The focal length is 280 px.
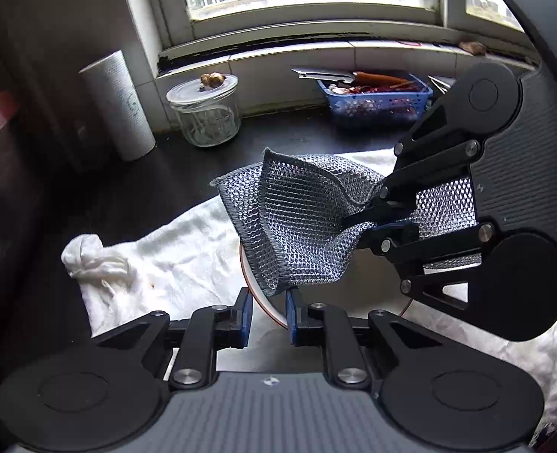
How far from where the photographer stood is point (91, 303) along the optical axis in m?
0.212

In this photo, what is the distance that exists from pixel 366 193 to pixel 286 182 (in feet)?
0.172

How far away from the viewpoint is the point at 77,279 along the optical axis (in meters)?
0.231

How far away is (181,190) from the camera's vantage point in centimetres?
31.5

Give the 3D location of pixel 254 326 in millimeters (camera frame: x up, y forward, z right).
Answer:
(-72, 194, -17)

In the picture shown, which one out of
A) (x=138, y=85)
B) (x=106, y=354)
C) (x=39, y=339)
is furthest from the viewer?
(x=138, y=85)

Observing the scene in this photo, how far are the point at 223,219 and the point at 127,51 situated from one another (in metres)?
0.311

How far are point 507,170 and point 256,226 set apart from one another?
12.5 centimetres

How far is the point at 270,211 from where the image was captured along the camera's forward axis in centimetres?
15.5

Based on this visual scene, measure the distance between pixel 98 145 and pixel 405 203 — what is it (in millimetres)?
448

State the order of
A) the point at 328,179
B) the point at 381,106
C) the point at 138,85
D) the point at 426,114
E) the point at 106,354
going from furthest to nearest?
the point at 138,85 > the point at 381,106 > the point at 328,179 > the point at 426,114 > the point at 106,354

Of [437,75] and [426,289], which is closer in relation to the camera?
[426,289]

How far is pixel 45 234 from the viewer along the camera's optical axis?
0.970 feet

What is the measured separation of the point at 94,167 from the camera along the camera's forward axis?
1.286 feet

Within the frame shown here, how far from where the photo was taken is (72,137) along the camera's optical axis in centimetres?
35.6

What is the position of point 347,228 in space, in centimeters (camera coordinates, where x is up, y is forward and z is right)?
(-0.1, 16.6, 4.1)

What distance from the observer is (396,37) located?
14.52 inches

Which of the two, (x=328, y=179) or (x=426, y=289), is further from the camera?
(x=328, y=179)

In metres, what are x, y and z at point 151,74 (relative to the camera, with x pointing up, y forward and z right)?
(0.237, 0.361, -0.195)

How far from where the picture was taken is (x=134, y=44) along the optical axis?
0.312 metres

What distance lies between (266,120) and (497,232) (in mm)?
371

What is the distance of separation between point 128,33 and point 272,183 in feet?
1.194

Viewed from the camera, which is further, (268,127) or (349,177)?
(268,127)
